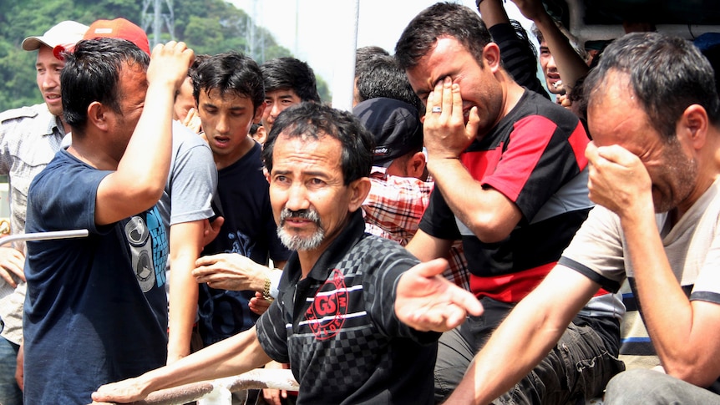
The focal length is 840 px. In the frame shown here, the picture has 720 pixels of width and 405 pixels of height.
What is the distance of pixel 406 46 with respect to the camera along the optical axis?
10.2 feet

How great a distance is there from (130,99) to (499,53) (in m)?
1.36

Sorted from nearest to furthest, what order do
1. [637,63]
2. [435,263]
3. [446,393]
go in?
[435,263]
[637,63]
[446,393]

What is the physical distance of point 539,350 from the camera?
240 centimetres

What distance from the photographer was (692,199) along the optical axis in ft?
7.48

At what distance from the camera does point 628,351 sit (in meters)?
3.50

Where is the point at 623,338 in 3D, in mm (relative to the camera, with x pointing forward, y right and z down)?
(3508, 1094, 565)

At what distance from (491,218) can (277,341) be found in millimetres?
779

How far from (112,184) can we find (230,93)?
4.30 feet

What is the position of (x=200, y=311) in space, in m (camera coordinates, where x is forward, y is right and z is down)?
(3.82, -0.72, 0.50)

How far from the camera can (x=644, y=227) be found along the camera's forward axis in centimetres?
214

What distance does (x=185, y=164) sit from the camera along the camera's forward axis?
11.6 feet

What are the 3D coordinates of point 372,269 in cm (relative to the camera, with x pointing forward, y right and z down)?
(225, 3, 18)

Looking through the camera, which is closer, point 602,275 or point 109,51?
point 602,275

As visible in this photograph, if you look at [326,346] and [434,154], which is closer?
[326,346]

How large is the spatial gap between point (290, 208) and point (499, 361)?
729 millimetres

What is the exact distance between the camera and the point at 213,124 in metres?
3.94

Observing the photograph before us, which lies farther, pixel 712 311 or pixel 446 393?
pixel 446 393

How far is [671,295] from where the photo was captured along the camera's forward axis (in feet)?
6.84

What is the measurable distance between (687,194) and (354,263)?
3.00 ft

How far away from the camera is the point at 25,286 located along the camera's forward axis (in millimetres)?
4051

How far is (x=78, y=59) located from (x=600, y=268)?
197cm

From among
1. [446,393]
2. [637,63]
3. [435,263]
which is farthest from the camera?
[446,393]
